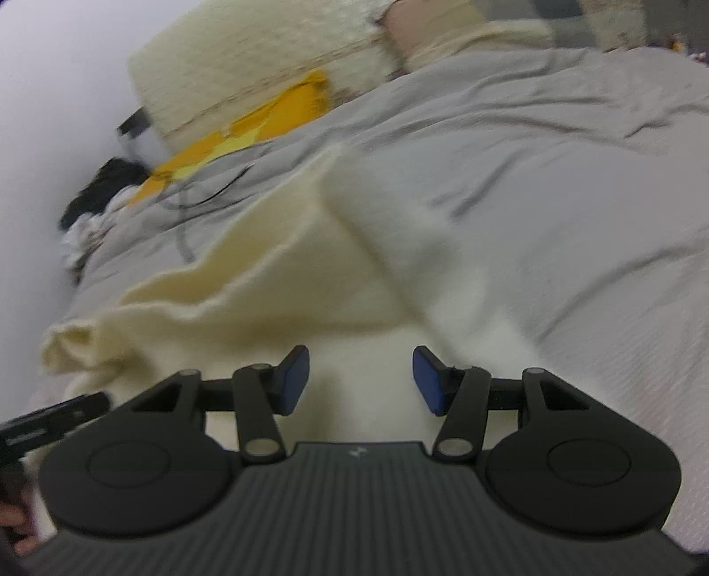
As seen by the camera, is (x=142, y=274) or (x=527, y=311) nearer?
(x=527, y=311)

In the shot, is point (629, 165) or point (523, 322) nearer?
point (523, 322)

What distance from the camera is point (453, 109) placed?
0.476 metres

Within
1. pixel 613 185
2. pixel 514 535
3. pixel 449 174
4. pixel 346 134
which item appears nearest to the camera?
pixel 514 535

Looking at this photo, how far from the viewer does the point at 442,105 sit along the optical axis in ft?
1.638

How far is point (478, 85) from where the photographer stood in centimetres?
50.3

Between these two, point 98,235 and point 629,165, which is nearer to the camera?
point 629,165

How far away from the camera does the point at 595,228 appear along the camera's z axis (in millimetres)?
222

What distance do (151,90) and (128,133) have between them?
273 millimetres

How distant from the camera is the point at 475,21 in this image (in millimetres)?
616

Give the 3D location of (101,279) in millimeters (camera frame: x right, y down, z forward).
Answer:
(-586, 13, 559)

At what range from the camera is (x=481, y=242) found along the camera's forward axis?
270 millimetres

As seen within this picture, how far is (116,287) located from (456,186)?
2.023ft

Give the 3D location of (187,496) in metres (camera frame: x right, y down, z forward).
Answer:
(-0.029, 0.036, 0.038)

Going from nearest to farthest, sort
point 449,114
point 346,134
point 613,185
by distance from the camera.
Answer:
point 613,185
point 449,114
point 346,134

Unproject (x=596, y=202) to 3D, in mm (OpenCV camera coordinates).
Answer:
(218, -67, 245)

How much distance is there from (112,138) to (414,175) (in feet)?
4.379

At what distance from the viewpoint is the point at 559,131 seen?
1.184ft

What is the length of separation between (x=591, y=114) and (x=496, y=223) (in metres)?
0.309

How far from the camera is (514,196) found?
0.983 ft

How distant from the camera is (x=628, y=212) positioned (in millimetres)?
217

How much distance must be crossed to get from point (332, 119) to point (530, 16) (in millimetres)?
650

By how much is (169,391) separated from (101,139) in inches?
60.08
